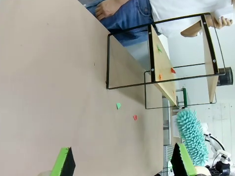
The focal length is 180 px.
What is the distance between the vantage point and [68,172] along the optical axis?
0.118 metres

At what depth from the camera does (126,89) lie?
713 mm

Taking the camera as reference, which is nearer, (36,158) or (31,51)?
(36,158)

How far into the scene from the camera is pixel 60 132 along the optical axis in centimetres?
36.0

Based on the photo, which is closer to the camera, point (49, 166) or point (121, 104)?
point (49, 166)

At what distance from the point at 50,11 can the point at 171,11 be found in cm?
59.9

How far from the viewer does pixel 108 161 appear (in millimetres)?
519

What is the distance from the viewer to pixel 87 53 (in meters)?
0.494

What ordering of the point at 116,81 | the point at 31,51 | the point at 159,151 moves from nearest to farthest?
the point at 31,51 < the point at 116,81 < the point at 159,151

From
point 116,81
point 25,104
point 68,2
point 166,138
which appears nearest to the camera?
point 25,104

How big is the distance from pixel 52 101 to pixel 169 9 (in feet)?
2.250

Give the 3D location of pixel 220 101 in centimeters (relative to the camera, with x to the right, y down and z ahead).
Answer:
(202.3, 23.4, 308.2)

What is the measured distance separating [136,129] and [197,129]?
0.264 meters

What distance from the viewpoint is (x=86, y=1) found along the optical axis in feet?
6.973

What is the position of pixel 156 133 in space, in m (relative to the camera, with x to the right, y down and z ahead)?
(0.245, 0.277, 1.061)

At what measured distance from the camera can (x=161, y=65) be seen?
57.8 cm

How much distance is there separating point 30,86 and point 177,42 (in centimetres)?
263.6

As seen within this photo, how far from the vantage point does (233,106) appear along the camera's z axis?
2.939 m

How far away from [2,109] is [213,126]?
3531 mm

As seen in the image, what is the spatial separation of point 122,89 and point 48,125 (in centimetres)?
38.7

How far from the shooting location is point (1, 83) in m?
0.251

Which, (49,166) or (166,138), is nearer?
(49,166)

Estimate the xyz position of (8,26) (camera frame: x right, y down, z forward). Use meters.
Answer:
(-0.197, -0.116, 0.268)
